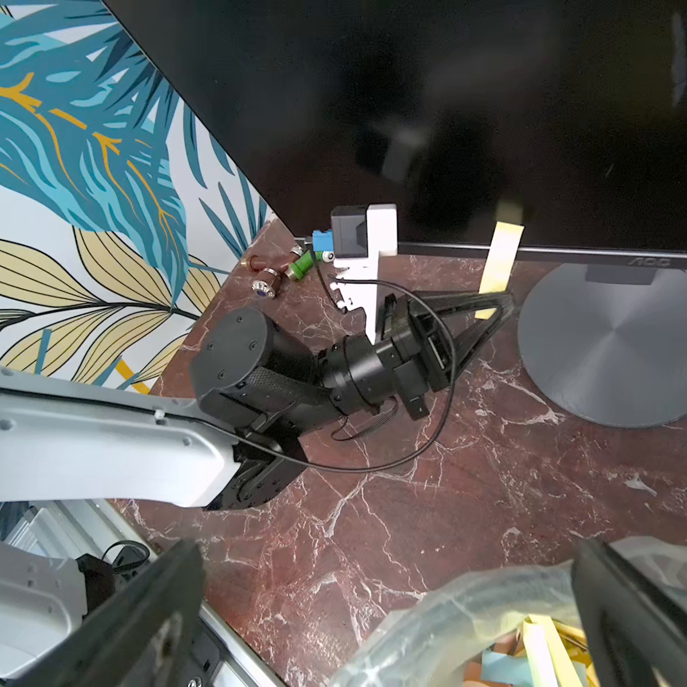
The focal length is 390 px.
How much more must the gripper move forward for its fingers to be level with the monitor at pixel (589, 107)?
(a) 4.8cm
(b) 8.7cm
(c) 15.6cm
c
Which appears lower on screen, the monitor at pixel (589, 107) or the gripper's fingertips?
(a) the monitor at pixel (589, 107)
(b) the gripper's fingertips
b
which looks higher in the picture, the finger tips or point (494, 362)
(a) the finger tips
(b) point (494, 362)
b
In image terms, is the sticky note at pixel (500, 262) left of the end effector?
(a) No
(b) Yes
a
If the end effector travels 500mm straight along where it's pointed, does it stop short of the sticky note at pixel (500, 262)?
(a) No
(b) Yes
a
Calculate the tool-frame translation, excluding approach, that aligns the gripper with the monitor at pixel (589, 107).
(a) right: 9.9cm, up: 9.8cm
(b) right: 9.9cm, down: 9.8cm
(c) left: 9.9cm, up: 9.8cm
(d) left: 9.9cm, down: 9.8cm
a
